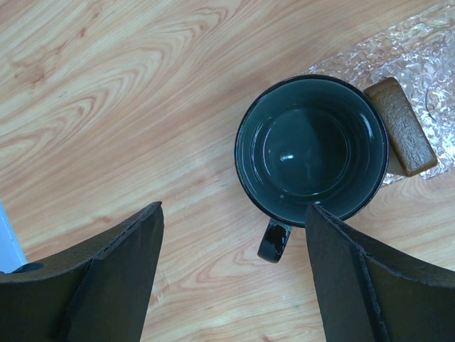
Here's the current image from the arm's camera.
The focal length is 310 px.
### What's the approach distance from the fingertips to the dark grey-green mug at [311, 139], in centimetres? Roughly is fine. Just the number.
11

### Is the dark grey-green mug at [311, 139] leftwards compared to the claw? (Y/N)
N

